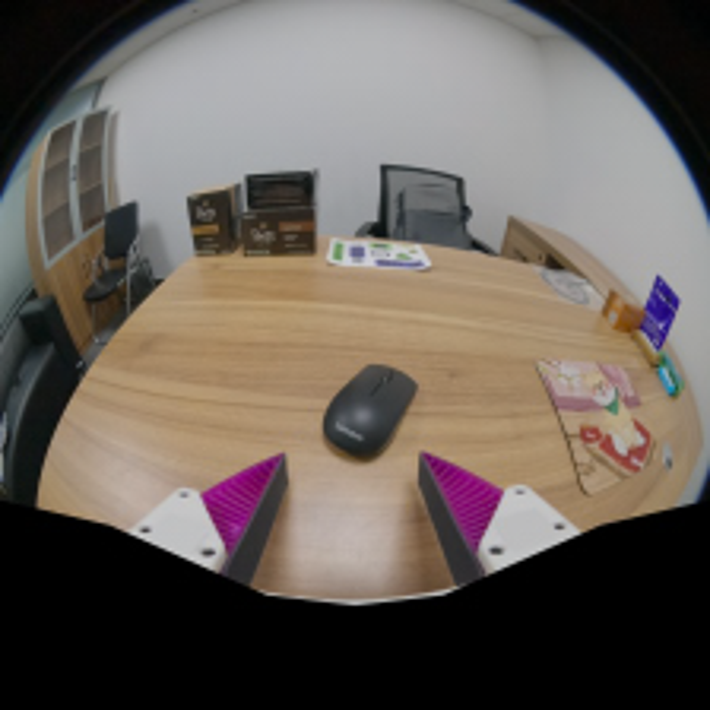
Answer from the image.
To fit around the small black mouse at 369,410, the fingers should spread 6 centimeters.
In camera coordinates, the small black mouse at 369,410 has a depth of 23 centimeters.
